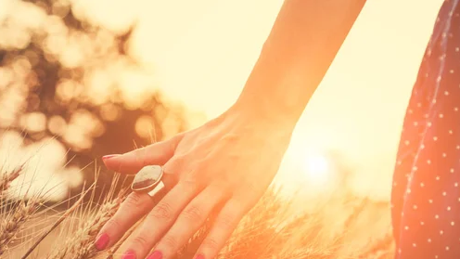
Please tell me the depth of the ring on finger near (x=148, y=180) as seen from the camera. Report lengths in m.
0.420 meters
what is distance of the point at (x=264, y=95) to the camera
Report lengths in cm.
42.2 centimeters
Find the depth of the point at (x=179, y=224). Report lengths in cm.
40.0 centimeters
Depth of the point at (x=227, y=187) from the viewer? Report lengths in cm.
41.4 centimeters
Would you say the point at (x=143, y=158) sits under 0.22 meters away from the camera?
No
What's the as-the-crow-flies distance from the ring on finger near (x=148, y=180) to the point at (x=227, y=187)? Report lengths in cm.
5.7 centimeters
